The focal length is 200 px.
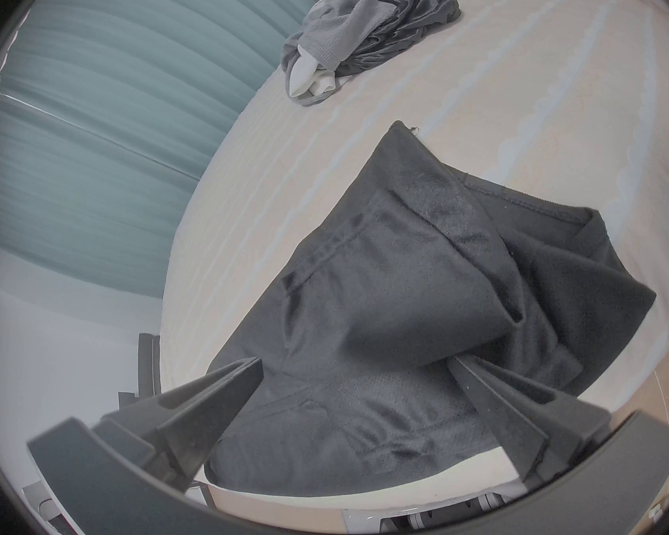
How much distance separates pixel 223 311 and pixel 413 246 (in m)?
0.331

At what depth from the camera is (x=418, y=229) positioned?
0.413 feet

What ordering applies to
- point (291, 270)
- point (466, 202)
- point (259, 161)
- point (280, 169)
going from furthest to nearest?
point (259, 161), point (280, 169), point (291, 270), point (466, 202)

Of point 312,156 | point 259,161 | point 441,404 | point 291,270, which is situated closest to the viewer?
point 441,404

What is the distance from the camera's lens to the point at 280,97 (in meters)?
0.472

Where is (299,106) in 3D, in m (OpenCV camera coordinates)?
(-0.075, -0.321, 0.338)

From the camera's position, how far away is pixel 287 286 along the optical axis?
0.202 meters

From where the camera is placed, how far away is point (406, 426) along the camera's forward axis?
0.306 ft

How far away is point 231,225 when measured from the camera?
396mm

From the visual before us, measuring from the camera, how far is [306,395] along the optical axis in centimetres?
15.5

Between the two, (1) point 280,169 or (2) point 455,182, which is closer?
(2) point 455,182

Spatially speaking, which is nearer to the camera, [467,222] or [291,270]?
[467,222]

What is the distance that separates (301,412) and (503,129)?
0.278 metres

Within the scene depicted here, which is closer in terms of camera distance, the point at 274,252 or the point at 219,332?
the point at 274,252

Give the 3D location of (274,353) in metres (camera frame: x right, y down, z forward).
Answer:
(-0.062, 0.088, 0.199)

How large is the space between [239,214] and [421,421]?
410 millimetres

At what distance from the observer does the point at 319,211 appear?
0.687 ft

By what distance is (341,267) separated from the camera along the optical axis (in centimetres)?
16.7

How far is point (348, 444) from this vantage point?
0.121 m

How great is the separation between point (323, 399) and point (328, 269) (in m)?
0.104

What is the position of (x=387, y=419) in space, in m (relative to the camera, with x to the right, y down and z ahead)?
(0.030, 0.089, 0.102)

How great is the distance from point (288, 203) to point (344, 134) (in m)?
0.112

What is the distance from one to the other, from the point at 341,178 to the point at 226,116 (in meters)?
1.508
